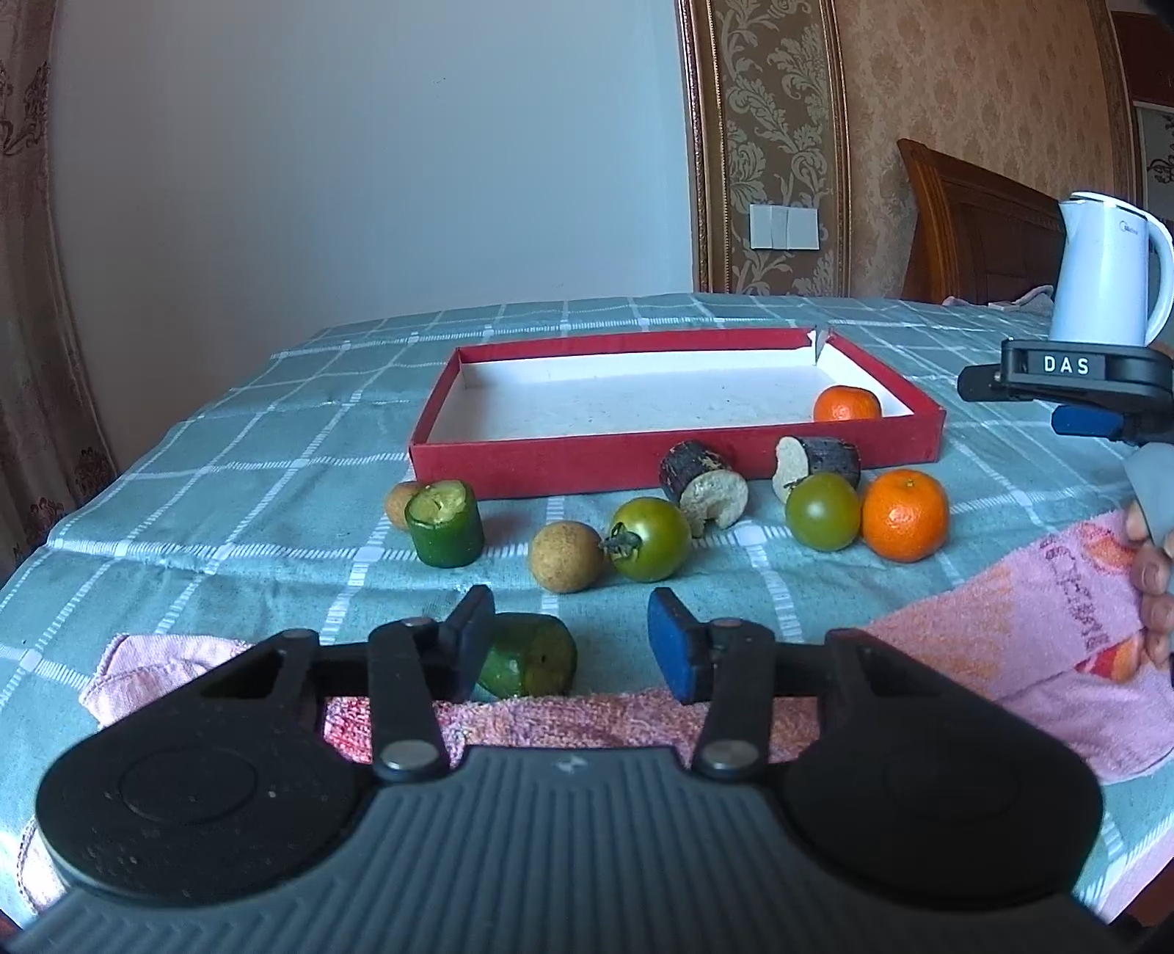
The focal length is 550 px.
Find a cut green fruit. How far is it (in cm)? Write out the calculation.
Pixel: (442, 514)
Opposite edges: (434, 484), (454, 567)
Size in pixels = √((454 - 434)² + (567 - 484)²) = 85 px
Real size ≈ 3.8 cm
Distance = focal length · real size / size in pixels = 550 · 3.8 / 85 = 24.6 cm
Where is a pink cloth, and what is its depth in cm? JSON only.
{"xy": [1021, 634], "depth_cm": 13.9}
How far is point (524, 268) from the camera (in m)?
0.95
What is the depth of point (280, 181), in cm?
77.1
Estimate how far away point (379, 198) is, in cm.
83.5
